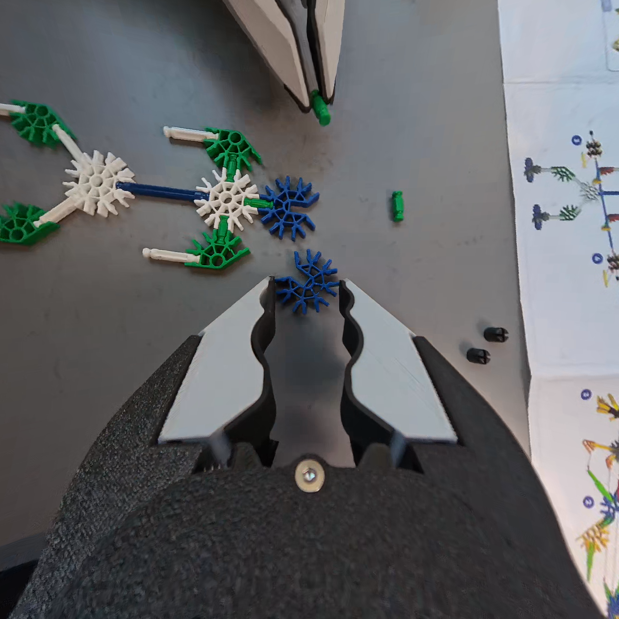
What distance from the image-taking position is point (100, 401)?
0.15 m

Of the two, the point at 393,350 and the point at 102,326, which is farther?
the point at 102,326

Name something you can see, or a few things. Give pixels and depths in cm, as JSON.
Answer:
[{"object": "loose blue connector", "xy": [309, 284], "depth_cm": 15.6}, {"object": "assembly", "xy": [228, 199], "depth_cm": 16.0}, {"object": "short green rod", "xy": [321, 110], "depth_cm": 12.4}]

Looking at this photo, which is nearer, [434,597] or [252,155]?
[434,597]

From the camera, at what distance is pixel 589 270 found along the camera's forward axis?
0.16 metres

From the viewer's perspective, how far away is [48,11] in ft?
0.54

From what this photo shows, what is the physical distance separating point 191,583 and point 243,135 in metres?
0.20

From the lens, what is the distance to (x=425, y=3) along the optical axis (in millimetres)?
172

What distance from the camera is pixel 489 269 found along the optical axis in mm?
162

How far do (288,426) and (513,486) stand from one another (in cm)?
11.7

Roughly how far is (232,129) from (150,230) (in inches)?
3.22

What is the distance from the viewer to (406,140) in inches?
6.53

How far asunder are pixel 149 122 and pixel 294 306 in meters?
0.15

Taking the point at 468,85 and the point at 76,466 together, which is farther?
the point at 468,85

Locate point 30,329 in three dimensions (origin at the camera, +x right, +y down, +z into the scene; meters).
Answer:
(-0.163, 0.011, 0.152)

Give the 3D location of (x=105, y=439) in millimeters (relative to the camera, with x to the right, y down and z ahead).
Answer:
(-48, 31, 62)

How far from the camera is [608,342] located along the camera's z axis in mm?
160

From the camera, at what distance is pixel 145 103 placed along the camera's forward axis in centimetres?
16.2
